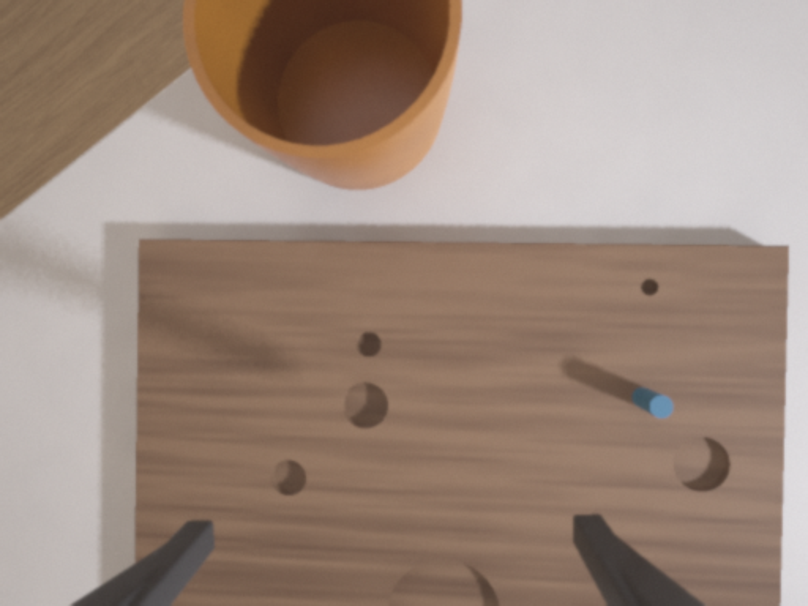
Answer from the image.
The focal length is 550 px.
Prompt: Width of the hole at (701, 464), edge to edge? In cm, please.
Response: around 1.7 cm

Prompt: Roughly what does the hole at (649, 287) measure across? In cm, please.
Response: around 0.5 cm

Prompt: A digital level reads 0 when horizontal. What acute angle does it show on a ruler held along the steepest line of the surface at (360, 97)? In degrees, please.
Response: around 0 deg

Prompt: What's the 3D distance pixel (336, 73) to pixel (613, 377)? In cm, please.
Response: around 13.1 cm

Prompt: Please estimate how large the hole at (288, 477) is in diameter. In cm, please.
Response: around 1.2 cm

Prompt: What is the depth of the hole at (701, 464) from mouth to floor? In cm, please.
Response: around 0.3 cm

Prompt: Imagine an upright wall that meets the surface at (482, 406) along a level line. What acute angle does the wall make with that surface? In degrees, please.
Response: around 90 deg

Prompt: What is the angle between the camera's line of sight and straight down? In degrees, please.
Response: around 4 deg

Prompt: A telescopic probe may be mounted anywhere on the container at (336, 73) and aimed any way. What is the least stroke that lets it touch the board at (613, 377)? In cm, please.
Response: around 1.7 cm

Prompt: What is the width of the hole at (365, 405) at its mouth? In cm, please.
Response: around 1.5 cm

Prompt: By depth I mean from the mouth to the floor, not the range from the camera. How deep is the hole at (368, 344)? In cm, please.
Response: around 0.4 cm

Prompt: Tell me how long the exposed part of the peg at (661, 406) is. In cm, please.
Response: around 1.5 cm

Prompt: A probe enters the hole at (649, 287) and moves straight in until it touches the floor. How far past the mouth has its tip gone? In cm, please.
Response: around 0.3 cm

